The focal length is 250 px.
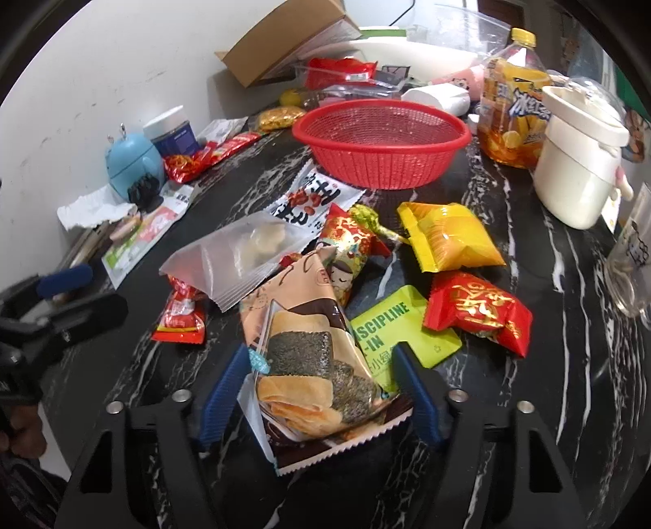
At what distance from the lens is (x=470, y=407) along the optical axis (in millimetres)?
62

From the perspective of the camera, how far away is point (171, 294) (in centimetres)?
18.7

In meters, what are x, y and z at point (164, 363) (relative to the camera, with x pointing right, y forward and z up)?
(-0.113, 0.149, -0.062)

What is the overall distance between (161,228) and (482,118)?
42.9 cm

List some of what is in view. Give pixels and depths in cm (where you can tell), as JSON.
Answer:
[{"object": "red mesh basket", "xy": [379, 163]}, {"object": "yellow packet", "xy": [448, 236], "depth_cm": 14.0}, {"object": "seaweed-roll snack packet", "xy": [301, 346], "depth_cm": 10.5}, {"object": "green packet", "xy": [411, 326], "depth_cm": 13.5}, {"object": "translucent packet", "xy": [240, 261]}, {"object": "red packet", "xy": [476, 313], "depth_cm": 11.8}]

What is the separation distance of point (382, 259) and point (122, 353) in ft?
0.747

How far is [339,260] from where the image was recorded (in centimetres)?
14.1

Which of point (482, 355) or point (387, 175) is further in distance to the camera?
point (387, 175)

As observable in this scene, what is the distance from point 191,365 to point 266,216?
11.5 cm

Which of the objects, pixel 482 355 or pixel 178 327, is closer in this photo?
pixel 482 355

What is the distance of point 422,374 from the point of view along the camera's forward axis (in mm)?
86

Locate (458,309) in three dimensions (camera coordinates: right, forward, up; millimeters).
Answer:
(78, 125, -18)

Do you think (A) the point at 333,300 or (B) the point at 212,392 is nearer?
(B) the point at 212,392

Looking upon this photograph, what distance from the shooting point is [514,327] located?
10.6 cm

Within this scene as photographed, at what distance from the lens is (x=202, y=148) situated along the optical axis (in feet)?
1.179

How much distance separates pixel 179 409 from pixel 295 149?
330 mm

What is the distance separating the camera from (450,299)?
13.3cm

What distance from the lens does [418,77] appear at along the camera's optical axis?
16.50 inches
